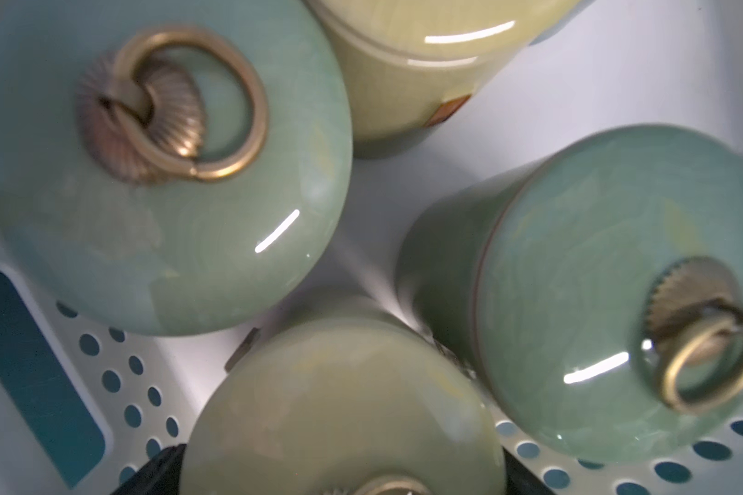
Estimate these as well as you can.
my fingertips and the white perforated basket at (671,51): how far apart?
1) 13.6 inches
2) 20.4 inches
3) 6.1 inches
4) 9.1 inches
4)
